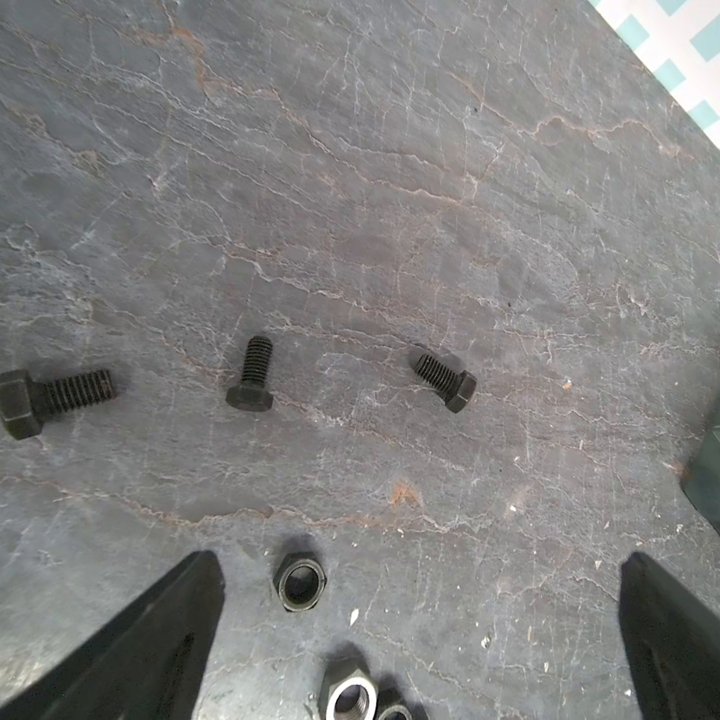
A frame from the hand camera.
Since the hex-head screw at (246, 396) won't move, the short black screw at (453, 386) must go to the left in the image to meet it.
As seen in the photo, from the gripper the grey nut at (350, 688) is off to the left.
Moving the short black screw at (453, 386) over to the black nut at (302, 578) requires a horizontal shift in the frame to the left.
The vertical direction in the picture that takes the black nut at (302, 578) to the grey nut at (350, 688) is down.
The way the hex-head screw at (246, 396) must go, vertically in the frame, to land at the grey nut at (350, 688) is down.
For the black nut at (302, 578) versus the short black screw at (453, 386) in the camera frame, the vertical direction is down.
